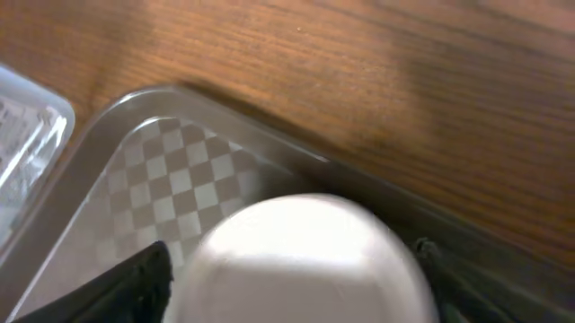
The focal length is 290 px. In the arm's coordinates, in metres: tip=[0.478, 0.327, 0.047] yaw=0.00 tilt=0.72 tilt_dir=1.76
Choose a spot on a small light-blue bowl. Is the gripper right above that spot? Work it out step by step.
Small light-blue bowl: pixel (305, 261)
Spot straight below the gripper: (284, 267)
Gap right in the picture ≈ 0.010 m
Gap up in the picture ≈ 0.004 m
Picture right, in the arm's axes = (cos(yaw), sin(yaw)) = (cos(0.00), sin(0.00)) = (1.000, 0.000)
Picture up, in the arm's axes = (-sin(yaw), cos(yaw)) = (0.000, 1.000)
Move = gap right · picture right + gap up · picture up = 0.010 · (1.000, 0.000) + 0.004 · (0.000, 1.000) = (0.010, 0.004) m
Target = tip + move = (0.478, 0.327) + (0.010, 0.004) = (0.488, 0.331) m
Length of the move = √(0.010² + 0.004²) = 0.011 m
Lined up (within 0.02 m)? 0.011 < 0.02, so yes
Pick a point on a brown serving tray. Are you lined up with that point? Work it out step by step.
Brown serving tray: pixel (172, 170)
Spot straight below the gripper: (284, 267)
Gap right in the picture ≈ -0.074 m
Gap up in the picture ≈ 0.047 m
Picture right, in the arm's axes = (cos(yaw), sin(yaw)) = (cos(0.00), sin(0.00)) = (1.000, 0.000)
Picture up, in the arm's axes = (-sin(yaw), cos(yaw)) = (0.000, 1.000)
Move = gap right · picture right + gap up · picture up = -0.074 · (1.000, 0.000) + 0.047 · (0.000, 1.000) = (-0.074, 0.047) m
Target = tip + move = (0.478, 0.327) + (-0.074, 0.047) = (0.404, 0.374) m
Length of the move = √((-0.074)² + 0.047²) = 0.088 m
Lined up (within 0.02 m)? 0.088 ≥ 0.02, so no
